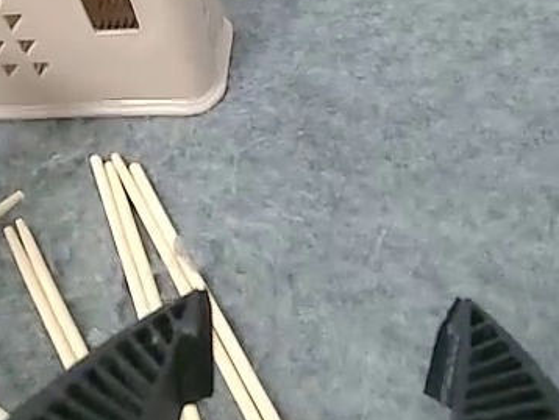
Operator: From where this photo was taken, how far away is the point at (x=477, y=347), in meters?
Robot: Maybe 0.116 meters.
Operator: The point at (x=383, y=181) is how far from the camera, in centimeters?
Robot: Somewhere near 32.1 centimeters.
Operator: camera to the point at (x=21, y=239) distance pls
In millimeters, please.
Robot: About 321 millimeters from the camera.
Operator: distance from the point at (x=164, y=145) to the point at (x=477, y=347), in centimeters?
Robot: ~25.2 centimeters
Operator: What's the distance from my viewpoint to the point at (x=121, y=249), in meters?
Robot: 0.311 meters, roughly.
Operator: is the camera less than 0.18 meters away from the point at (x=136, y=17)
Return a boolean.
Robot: false
